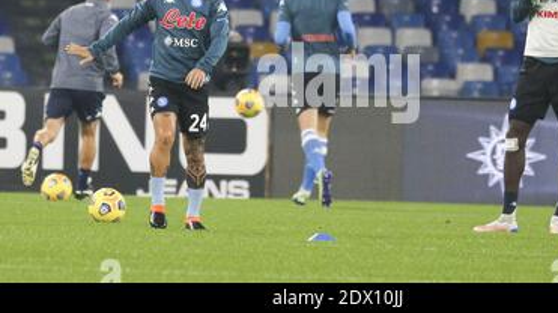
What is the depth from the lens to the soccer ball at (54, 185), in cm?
1671.9
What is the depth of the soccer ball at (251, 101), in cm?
1610.9
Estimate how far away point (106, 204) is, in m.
13.492
